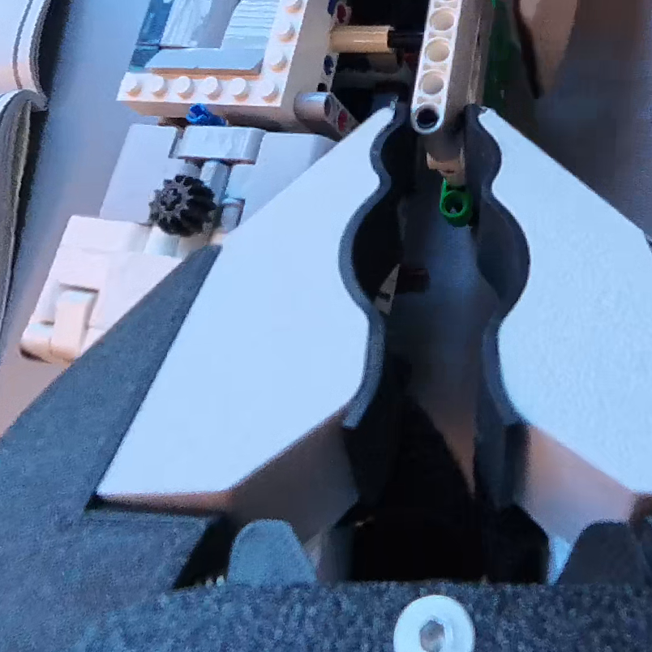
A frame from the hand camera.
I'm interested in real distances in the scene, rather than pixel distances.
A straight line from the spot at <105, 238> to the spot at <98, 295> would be 0.5 in long.
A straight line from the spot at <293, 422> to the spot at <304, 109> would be 3.8 in long.
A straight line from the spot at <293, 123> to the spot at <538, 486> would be 4.3 in long.
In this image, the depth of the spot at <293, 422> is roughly 3.0 in.
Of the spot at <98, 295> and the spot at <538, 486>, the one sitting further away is the spot at <98, 295>.
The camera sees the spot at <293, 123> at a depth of 6.1 in.
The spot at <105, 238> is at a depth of 6.4 in.
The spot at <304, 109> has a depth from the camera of 5.9 in.
